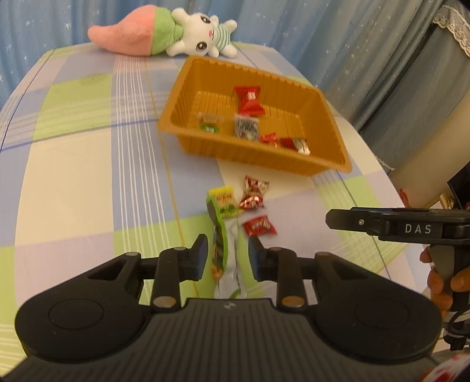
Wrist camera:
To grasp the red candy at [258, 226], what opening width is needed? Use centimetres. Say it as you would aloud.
Two centimetres.
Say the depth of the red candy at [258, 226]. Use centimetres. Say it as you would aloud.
Twenty-five centimetres.
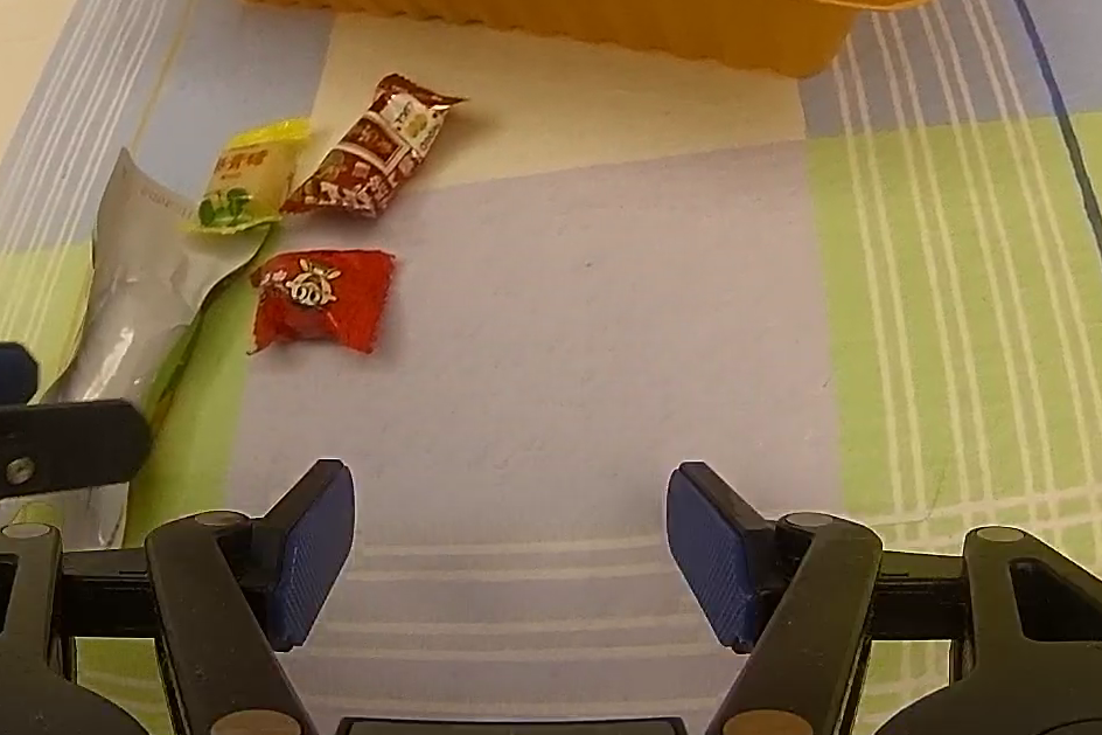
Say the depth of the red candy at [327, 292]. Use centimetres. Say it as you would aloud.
Twenty-one centimetres.
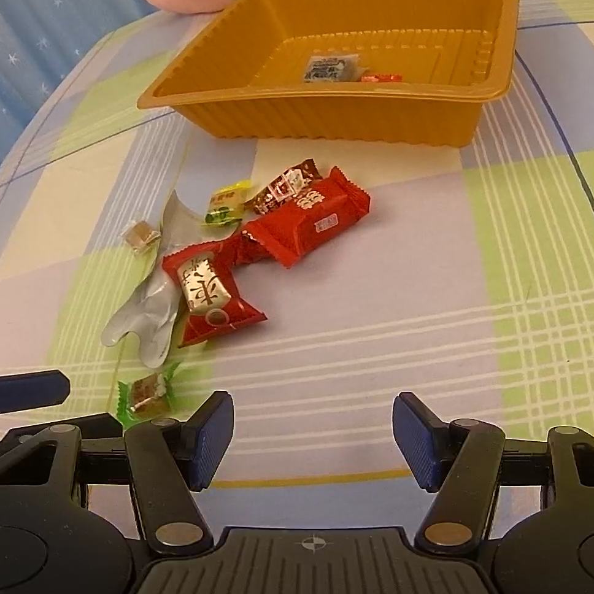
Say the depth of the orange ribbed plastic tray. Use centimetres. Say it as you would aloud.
Thirty-five centimetres.
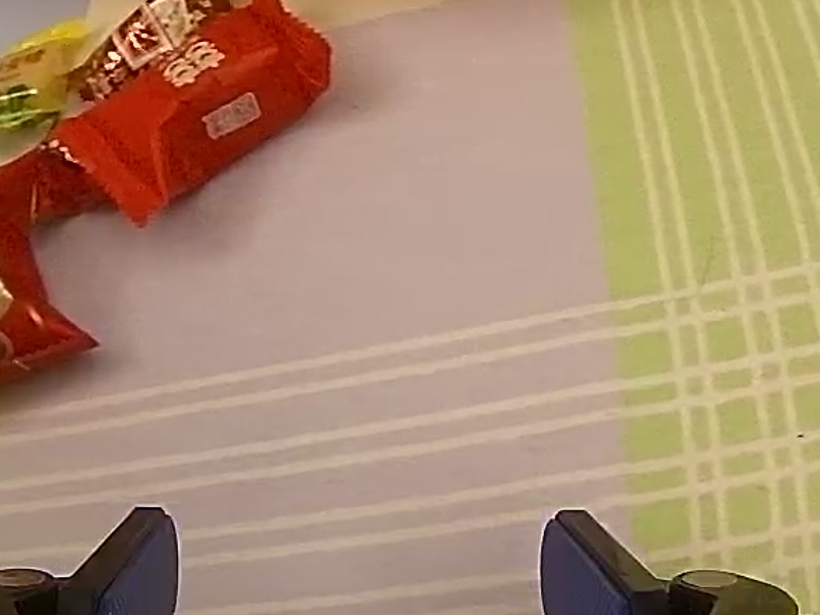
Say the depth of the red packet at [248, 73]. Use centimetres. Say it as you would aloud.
Twenty-four centimetres.
